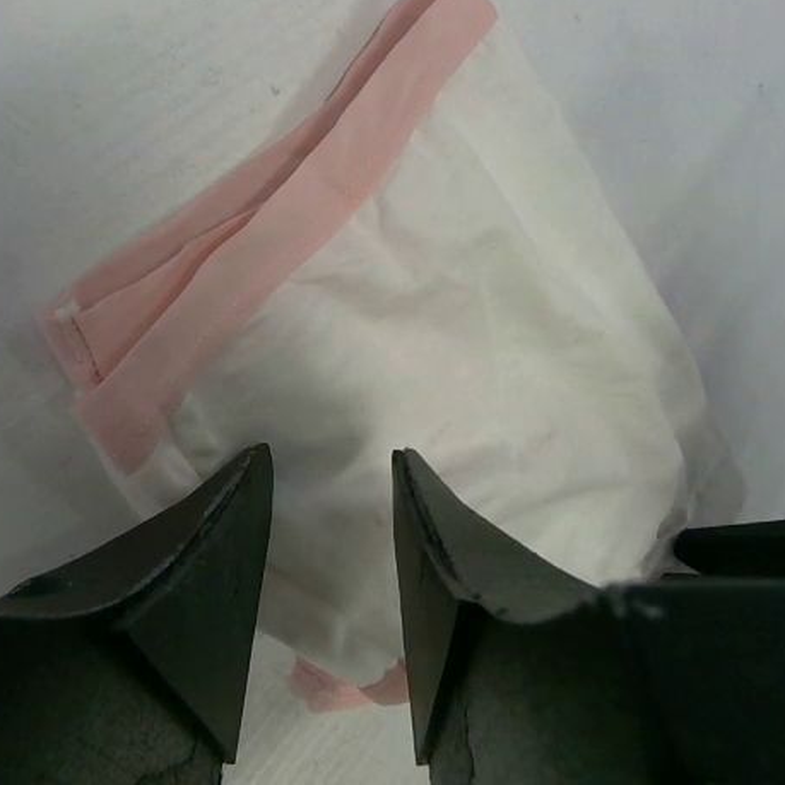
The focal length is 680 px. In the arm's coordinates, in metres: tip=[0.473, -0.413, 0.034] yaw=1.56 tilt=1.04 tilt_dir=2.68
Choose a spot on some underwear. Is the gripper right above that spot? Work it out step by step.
Underwear: at (462, 341)
Where the gripper would land: (303, 454)
Gap right in the picture ≈ 0.050 m
Gap up in the picture ≈ 0.030 m
Picture right, in the arm's axes = (cos(yaw), sin(yaw)) = (cos(1.56), sin(1.56)) = (0.011, 1.000)
Picture up, in the arm's axes = (-sin(yaw), cos(yaw)) = (-1.000, 0.011)
Move = gap right · picture right + gap up · picture up = 0.050 · (0.011, 1.000) + 0.030 · (-1.000, 0.011) = (-0.029, 0.050) m
New position = tip + move = (0.473, -0.413) + (-0.029, 0.050) = (0.444, -0.363) m
Distance to move = √((-0.029)² + 0.050²) = 0.058 m
Lined up (within 0.02 m)? 0.058 ≥ 0.02, so no
